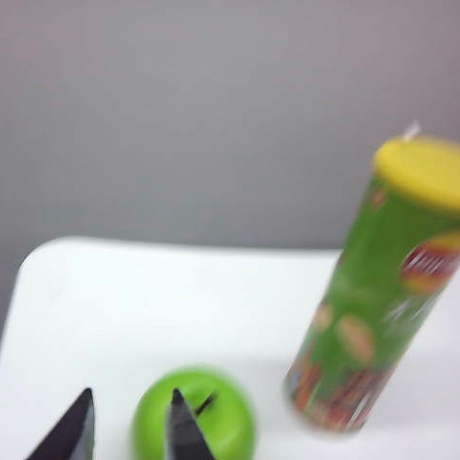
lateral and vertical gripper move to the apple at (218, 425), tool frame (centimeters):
right by 3.4, then down by 14.0
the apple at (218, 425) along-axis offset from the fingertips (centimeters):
10.1
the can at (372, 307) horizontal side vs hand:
right
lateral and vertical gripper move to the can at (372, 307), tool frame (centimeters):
right by 12.8, then down by 8.9
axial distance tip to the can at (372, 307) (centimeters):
14.6
